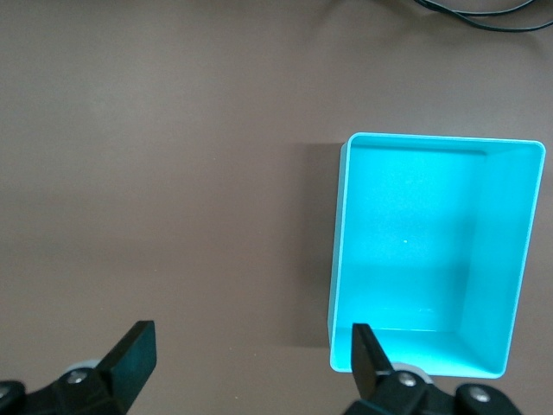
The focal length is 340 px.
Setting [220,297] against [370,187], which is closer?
[370,187]

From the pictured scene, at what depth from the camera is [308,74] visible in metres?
0.48

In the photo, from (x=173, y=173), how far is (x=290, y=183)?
0.591ft

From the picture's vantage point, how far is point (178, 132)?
1.638 ft

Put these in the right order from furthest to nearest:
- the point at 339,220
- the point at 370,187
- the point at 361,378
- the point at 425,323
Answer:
1. the point at 425,323
2. the point at 370,187
3. the point at 339,220
4. the point at 361,378

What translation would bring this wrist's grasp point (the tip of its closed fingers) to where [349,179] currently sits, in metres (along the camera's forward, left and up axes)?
(0.343, -0.118, 0.104)

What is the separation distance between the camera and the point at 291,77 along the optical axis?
484mm

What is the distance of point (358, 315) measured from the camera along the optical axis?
0.55m

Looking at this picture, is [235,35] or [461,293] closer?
[235,35]

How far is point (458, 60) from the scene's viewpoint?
47.7cm

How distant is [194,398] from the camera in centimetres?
57.9

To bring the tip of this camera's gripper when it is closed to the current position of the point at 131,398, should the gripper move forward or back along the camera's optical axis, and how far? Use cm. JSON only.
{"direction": "back", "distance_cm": 3.7}

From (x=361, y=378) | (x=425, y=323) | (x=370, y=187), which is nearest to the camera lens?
(x=361, y=378)

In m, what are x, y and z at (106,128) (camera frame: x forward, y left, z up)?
(0.499, 0.258, 0.121)

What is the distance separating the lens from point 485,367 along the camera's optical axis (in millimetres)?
460

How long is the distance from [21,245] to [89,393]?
56.3cm

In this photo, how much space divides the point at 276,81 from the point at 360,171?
0.18 meters

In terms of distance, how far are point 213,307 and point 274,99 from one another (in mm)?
342

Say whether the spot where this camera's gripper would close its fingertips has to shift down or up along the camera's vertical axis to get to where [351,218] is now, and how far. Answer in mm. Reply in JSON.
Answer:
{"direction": "up", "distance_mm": 45}

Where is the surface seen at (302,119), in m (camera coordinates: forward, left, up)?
(0.494, -0.036, 0.132)

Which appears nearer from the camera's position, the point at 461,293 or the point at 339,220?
the point at 339,220

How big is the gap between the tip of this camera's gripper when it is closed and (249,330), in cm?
41.8

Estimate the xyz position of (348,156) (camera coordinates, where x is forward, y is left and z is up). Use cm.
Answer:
(40.9, -8.6, 6.5)

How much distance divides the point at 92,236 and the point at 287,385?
407 millimetres

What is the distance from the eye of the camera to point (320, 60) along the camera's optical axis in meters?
0.48

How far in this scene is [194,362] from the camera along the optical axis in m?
0.57

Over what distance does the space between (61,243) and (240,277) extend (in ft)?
0.96
